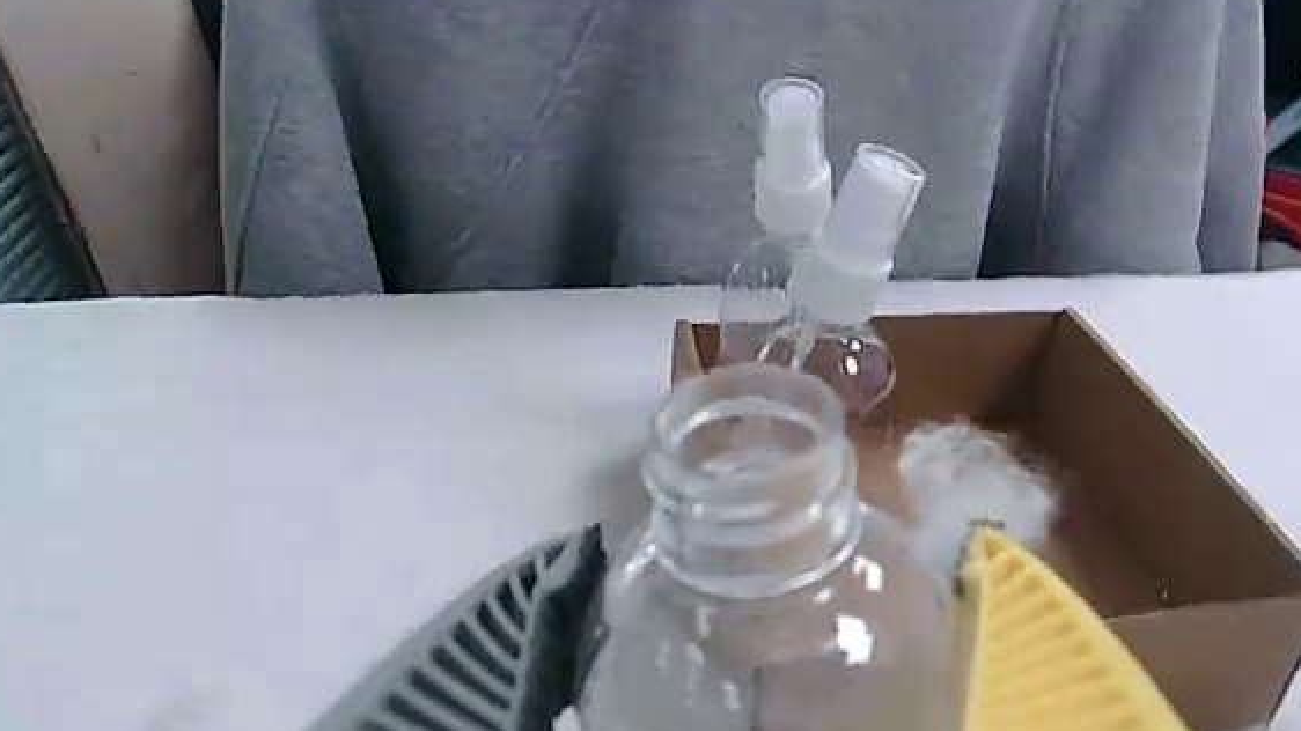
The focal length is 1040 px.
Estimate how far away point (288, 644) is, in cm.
29.8
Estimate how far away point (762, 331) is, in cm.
32.8
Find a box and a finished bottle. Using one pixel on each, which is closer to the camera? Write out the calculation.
Box: pixel (1160, 540), depth: about 33.4 cm
Finished bottle: pixel (827, 336), depth: about 27.3 cm
Compare the depths: 27.3 < 33.4
Answer: finished bottle
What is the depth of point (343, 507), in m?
0.351
